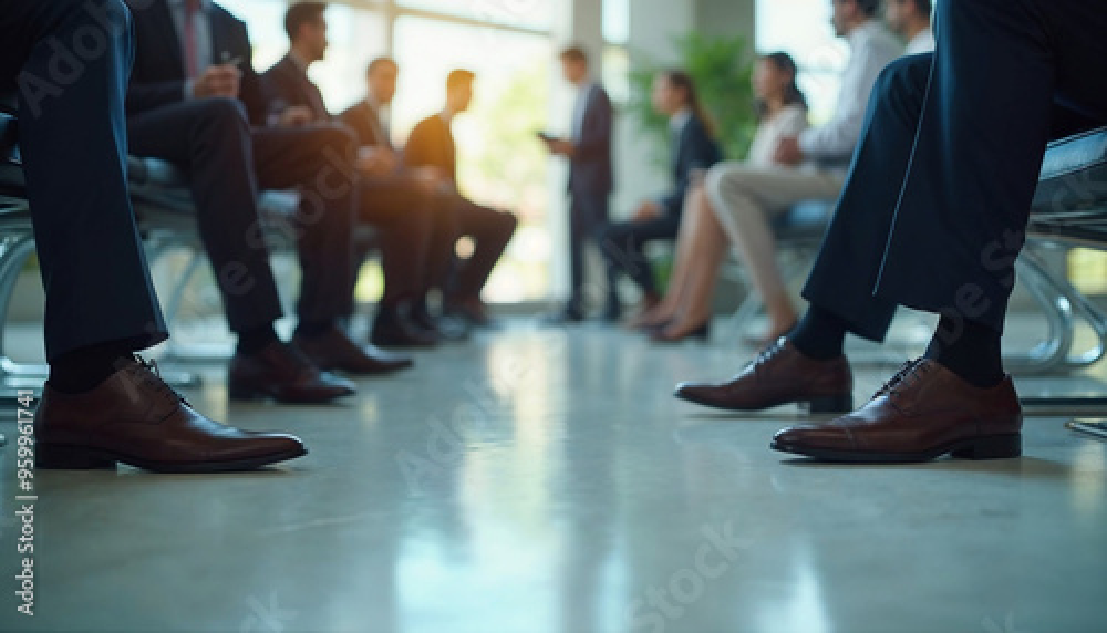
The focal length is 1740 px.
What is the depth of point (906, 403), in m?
1.91
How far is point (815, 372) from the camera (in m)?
2.31
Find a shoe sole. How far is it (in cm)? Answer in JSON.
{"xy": [164, 468], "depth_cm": 185.6}
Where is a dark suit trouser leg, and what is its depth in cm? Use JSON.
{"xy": [871, 202], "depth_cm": 219.9}
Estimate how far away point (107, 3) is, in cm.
189.3
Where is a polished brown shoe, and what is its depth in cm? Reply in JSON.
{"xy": [145, 430], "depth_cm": 184.4}
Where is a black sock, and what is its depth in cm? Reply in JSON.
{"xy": [968, 350], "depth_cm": 191.1}
